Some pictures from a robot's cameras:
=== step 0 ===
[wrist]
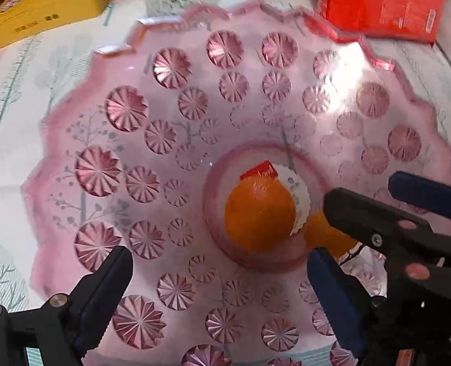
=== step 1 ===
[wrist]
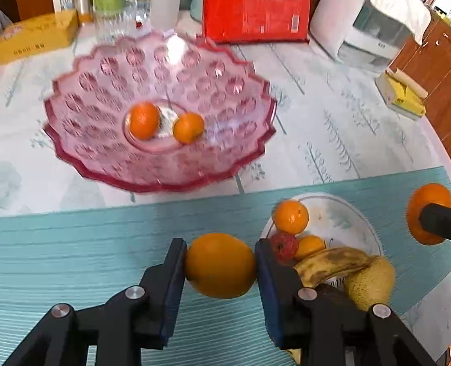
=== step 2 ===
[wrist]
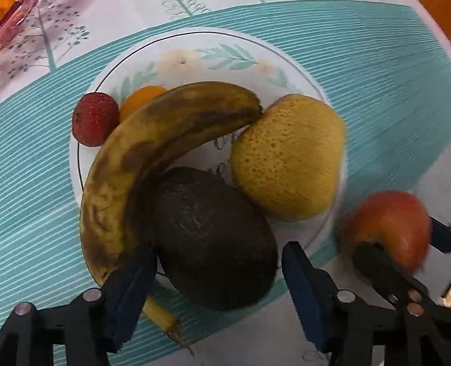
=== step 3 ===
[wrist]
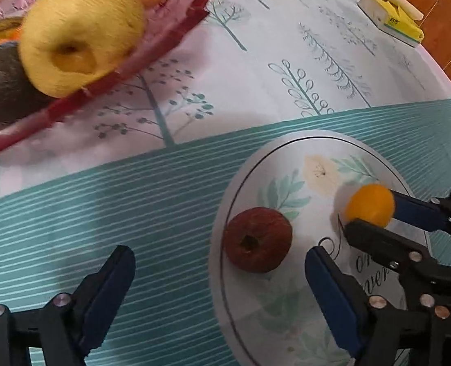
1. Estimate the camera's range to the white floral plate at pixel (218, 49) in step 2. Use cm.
18.4
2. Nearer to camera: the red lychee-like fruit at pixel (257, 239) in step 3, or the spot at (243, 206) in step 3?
red lychee-like fruit at pixel (257, 239) in step 3
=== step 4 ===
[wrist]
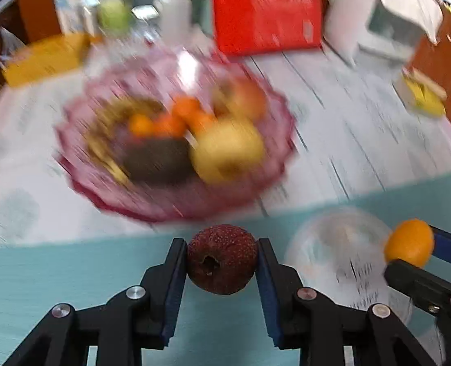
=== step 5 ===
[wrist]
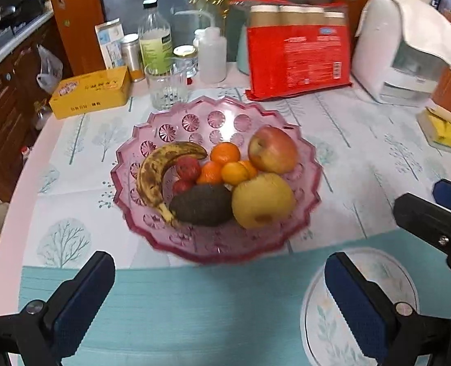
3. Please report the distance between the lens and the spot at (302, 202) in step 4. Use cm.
30.7
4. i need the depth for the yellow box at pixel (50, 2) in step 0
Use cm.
18.8
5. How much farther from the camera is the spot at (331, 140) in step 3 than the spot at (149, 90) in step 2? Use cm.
5.2
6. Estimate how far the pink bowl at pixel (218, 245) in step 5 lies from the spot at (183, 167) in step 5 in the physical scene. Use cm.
11.7
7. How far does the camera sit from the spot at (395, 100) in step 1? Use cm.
49.4
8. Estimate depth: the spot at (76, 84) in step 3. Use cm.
10.1
